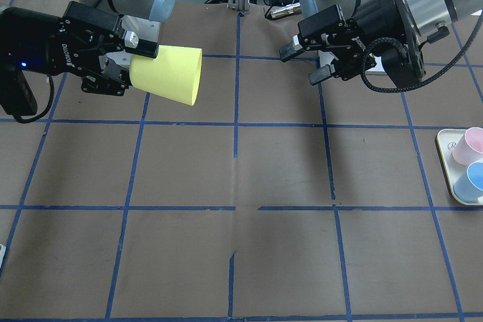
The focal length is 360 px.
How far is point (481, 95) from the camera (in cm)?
105.7
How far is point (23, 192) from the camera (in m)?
0.844
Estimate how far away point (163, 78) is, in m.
0.469
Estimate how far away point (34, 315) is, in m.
0.718
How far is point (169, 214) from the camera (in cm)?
83.7
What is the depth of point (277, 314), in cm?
74.3
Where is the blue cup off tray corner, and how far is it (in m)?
(480, 179), 0.875 m
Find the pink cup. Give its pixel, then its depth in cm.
(475, 142), 92.2 cm
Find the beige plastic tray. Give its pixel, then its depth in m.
(477, 173), 0.873 m
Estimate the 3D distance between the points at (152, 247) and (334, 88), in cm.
64.6
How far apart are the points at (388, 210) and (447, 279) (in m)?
0.189
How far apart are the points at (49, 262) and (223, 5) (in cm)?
89.0
